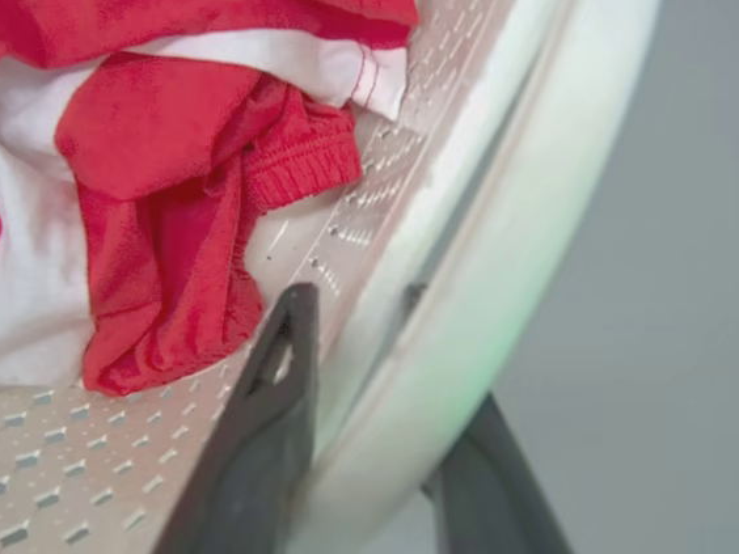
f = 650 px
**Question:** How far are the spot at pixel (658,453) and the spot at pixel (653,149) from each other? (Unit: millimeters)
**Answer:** about 188 millimeters

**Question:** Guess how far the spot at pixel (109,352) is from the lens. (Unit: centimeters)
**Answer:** about 18.9 centimeters

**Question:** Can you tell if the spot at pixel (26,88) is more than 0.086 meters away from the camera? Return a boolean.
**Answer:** true

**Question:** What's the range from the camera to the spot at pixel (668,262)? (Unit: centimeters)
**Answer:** about 40.7 centimeters

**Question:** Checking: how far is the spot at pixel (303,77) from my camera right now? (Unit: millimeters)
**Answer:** about 191 millimeters

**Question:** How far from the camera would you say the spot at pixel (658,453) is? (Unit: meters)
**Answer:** about 0.399 meters

